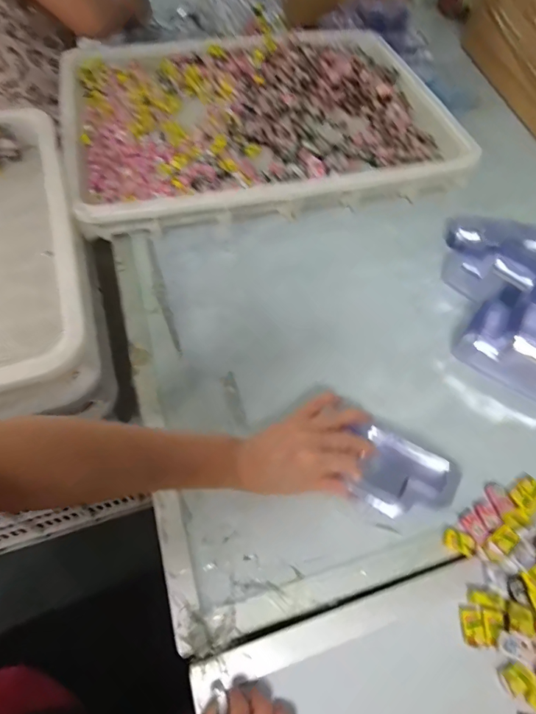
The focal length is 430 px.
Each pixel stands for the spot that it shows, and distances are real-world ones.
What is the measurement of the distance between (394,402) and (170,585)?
0.308m

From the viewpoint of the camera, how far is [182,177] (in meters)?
0.675

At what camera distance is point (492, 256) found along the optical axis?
22.04 inches

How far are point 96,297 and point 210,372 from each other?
225 millimetres

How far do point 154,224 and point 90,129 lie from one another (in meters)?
0.249

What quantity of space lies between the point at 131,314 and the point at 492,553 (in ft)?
1.583

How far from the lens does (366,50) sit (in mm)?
866

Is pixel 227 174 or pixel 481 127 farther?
pixel 481 127

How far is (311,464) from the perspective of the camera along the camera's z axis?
15.64 inches

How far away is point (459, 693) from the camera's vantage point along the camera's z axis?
351 millimetres

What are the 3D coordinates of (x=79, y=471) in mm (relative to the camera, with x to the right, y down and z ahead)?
(-140, 85, 319)

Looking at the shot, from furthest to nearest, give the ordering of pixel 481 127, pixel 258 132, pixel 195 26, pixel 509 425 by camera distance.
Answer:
pixel 195 26
pixel 481 127
pixel 258 132
pixel 509 425

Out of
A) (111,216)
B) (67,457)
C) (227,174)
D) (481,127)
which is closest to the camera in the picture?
(67,457)

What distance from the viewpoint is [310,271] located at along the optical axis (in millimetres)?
585

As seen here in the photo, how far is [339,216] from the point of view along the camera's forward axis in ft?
2.151

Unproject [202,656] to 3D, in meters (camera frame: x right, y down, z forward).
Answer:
(-0.054, 0.251, 0.357)

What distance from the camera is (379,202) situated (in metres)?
0.690

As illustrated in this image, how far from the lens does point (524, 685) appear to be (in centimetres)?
35.4

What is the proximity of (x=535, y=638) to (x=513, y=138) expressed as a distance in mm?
855

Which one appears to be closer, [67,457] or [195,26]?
[67,457]

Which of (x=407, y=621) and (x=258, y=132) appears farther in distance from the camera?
(x=258, y=132)

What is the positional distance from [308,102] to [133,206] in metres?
0.450

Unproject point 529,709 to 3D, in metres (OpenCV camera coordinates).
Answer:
(0.212, 0.285, 0.346)
